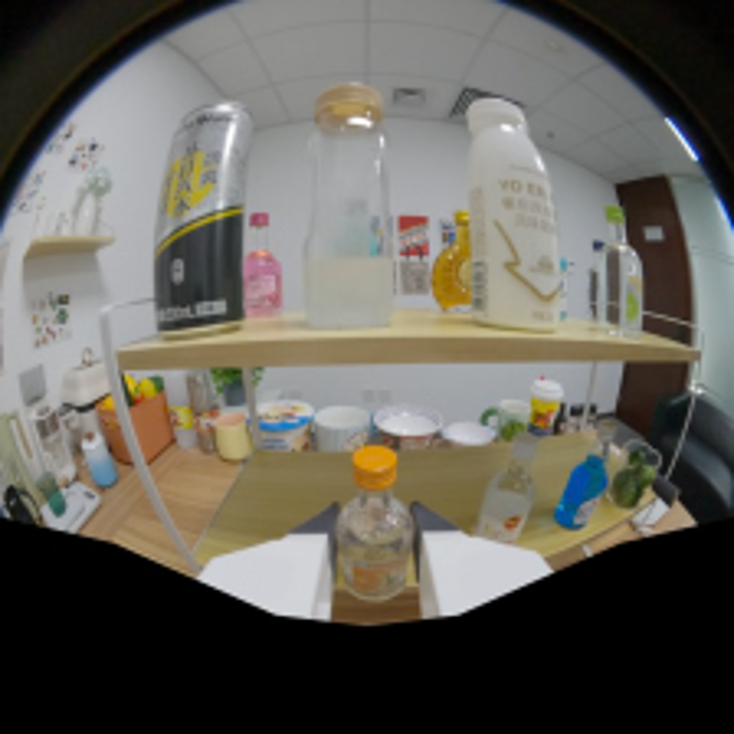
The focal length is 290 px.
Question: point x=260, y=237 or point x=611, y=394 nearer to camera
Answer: I'd say point x=260, y=237.

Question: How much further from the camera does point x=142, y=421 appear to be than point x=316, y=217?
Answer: by 37.2 centimetres

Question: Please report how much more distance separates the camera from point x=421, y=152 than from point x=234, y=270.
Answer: Roughly 149.1 centimetres.

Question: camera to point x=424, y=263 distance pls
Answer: Depth: 183.6 centimetres.

